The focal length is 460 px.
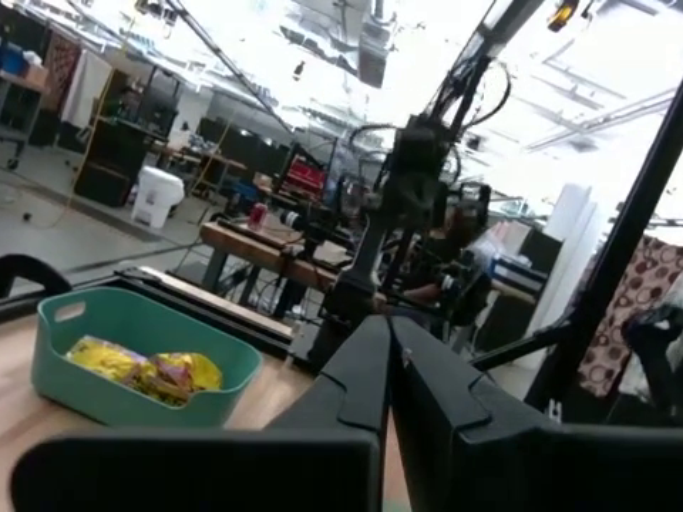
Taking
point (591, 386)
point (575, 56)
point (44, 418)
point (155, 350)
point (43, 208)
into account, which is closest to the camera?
point (44, 418)

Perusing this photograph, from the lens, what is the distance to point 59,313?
465mm

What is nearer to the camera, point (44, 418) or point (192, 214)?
point (44, 418)

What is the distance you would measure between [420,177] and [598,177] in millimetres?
5053

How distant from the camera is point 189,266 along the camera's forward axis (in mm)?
2401

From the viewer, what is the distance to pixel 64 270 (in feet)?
10.384

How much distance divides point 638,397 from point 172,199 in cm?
486.2

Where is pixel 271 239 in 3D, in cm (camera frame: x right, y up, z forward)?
(-30.7, 7.1, 202.8)

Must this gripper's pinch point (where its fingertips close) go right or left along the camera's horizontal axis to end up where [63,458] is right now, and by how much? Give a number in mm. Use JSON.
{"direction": "left", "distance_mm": 33}

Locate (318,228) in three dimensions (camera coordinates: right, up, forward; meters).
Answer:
(-0.105, 0.124, 2.082)

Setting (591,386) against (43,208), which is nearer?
(591,386)

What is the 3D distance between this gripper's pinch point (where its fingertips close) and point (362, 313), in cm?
63.6

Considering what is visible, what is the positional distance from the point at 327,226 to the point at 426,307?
0.577 m

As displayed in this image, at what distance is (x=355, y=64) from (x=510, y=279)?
113.41 inches

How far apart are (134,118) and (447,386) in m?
5.899

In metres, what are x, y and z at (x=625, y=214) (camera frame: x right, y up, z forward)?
(0.444, 0.066, 0.707)

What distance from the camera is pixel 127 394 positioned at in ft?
1.341

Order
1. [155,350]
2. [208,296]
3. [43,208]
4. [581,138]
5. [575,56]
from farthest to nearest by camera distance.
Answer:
[581,138] > [43,208] > [575,56] > [208,296] > [155,350]

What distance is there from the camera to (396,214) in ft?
1.766

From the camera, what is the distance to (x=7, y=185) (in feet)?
15.064

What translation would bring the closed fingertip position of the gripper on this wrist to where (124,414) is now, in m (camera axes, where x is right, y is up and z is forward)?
(-0.207, -0.122, 0.305)

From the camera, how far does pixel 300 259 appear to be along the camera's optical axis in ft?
6.280

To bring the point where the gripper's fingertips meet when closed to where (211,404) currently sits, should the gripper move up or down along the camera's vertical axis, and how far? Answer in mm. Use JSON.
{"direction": "down", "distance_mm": 111}

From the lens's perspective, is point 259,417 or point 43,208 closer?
point 259,417

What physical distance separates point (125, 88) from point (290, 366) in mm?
5434

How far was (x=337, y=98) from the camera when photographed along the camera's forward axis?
534.7 centimetres

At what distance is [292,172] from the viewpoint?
382.4cm
